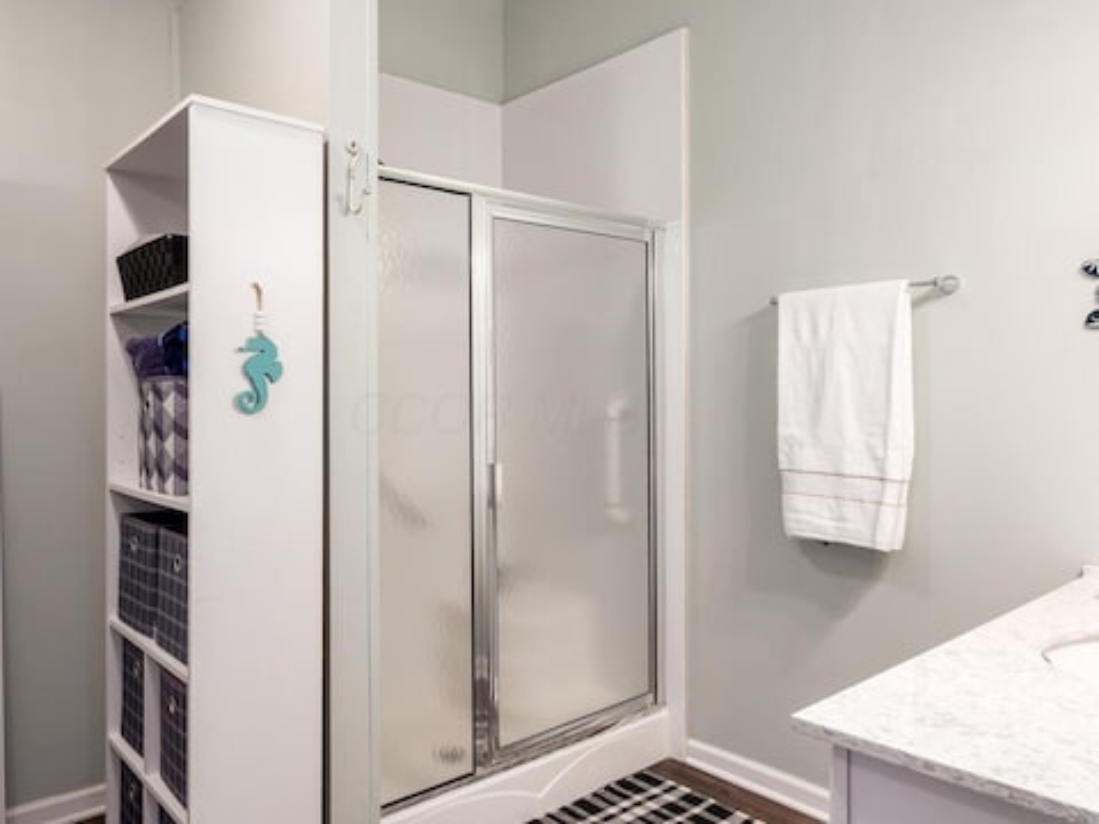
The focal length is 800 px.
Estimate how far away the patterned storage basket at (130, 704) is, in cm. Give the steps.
Endpoints: (132, 644), (132, 748)
True size ≈ 25.9 cm
Apparent size = 748 − 644 = 104 px
Distance from the camera = focal length × true size / apparent size = 800 × 25.9 / 104 = 199.2 cm
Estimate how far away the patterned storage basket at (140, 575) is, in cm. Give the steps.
Endpoints: (138, 517), (136, 630)
True size ≈ 27.1 cm
Apparent size = √((138 − 136)² + (630 − 517)²) = 113 px
Distance from the camera = focal length × true size / apparent size = 800 × 27.1 / 113 = 191.9 cm
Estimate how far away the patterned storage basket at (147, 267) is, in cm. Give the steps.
Endpoints: (118, 277), (188, 254)
True size ≈ 17.2 cm
Apparent size = √((188 − 118)² + (277 − 254)²) = 74 px
Distance from the camera = focal length × true size / apparent size = 800 × 17.2 / 74 = 185.9 cm
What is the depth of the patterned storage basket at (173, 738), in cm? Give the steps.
Endpoints: (173, 674), (173, 796)
True size ≈ 26.6 cm
Apparent size = 796 − 674 = 122 px
Distance from the camera = focal length × true size / apparent size = 800 × 26.6 / 122 = 174.4 cm
